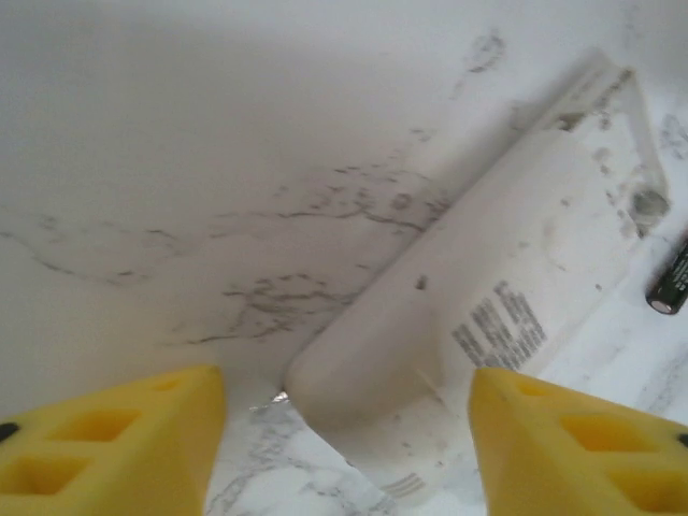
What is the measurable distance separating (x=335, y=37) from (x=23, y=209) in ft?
0.23

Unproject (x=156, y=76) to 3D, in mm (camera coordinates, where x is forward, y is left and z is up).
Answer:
(77, 34, 33)

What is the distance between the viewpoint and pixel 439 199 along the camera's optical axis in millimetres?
109

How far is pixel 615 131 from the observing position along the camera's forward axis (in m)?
0.12

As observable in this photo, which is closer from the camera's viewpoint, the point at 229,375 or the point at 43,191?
the point at 43,191

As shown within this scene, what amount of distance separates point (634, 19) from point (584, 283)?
0.09 m

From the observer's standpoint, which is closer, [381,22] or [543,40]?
[381,22]

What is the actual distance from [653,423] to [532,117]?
0.271 feet

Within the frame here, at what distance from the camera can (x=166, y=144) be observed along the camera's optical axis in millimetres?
80

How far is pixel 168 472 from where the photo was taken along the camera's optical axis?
0.07 m

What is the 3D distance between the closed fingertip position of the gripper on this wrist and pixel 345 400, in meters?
0.006

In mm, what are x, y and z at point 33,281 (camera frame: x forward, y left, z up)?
(74, 55, -4)

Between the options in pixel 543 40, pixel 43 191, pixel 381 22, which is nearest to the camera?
pixel 43 191

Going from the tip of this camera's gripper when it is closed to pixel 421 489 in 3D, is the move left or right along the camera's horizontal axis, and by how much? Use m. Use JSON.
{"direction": "right", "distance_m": 0.018}

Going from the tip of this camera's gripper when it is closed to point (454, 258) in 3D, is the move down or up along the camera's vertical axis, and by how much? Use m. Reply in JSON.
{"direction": "up", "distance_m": 0.029}

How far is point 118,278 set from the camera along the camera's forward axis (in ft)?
0.26

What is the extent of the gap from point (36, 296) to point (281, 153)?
0.174 ft

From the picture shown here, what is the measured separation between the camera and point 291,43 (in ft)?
0.28

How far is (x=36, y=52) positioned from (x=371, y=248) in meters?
0.07

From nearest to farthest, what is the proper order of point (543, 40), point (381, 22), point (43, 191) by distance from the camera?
point (43, 191), point (381, 22), point (543, 40)

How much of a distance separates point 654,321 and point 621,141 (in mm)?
81

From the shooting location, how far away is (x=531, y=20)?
0.364 feet

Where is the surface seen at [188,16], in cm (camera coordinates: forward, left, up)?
(7.7, 2.8, 4.4)

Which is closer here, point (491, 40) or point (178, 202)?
point (178, 202)

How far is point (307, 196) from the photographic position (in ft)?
0.31

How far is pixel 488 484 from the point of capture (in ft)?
0.28

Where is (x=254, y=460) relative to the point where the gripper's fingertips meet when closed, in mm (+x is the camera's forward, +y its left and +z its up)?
(5, 22, -19)
